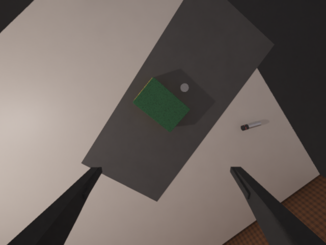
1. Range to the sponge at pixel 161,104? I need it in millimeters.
375
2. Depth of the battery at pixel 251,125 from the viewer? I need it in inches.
17.2
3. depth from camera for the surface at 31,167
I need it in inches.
16.7
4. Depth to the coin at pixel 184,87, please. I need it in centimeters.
40.8
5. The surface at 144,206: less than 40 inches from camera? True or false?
true
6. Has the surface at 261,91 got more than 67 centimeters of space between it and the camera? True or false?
false
